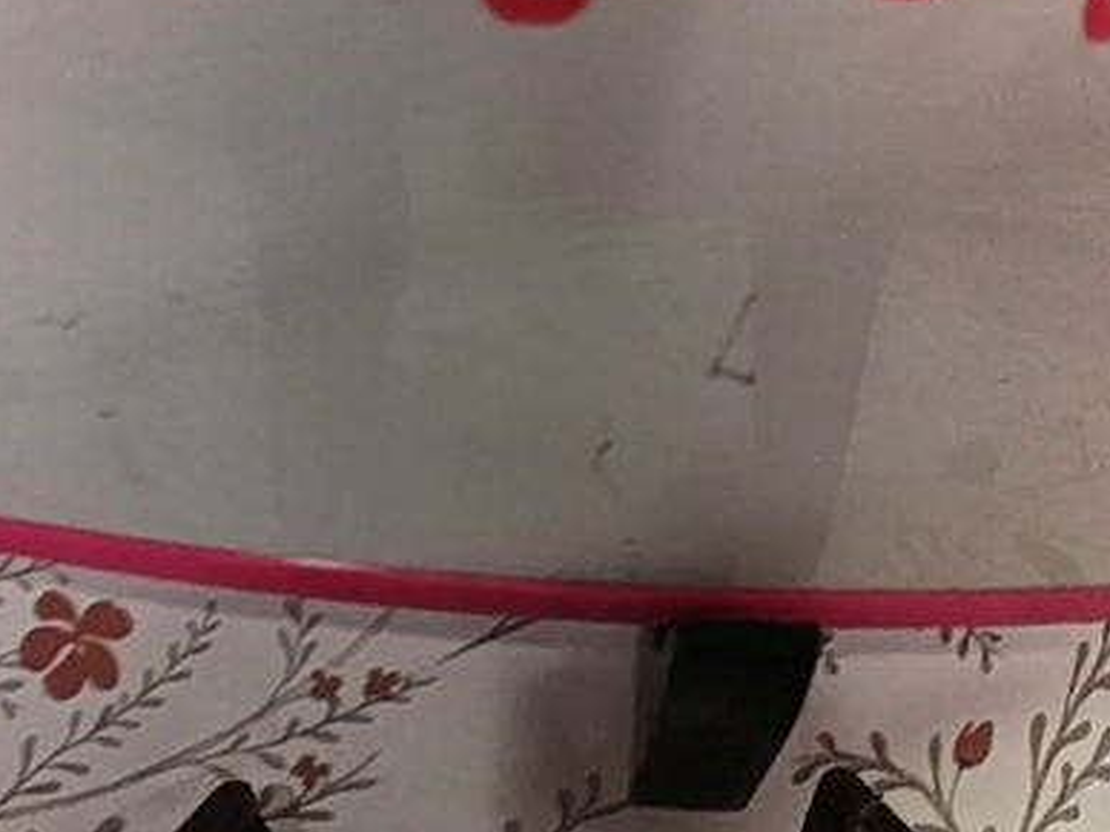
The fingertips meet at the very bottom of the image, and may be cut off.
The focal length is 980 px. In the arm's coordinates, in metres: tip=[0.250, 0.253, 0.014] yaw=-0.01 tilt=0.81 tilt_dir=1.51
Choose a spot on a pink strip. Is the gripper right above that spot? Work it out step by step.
Pink strip: at (635, 603)
Spot straight below the gripper: (530, 816)
Gap right in the picture ≈ 0.009 m
Gap up in the picture ≈ 0.023 m
Picture right, in the arm's axes = (cos(yaw), sin(yaw)) = (cos(-0.01), sin(-0.01)) = (1.000, -0.010)
Picture up, in the arm's axes = (-sin(yaw), cos(yaw)) = (0.010, 1.000)
Move = gap right * picture right + gap up * picture up = 0.009 * (1.000, -0.010) + 0.023 * (0.010, 1.000) = (0.009, 0.023) m
Goal = tip + move = (0.250, 0.253) + (0.009, 0.023) = (0.259, 0.276) m
Length of the move = sqrt(0.009^2 + 0.023^2) = 0.025 m
Lined up (within 0.02 m)? 0.025 >= 0.02, so no
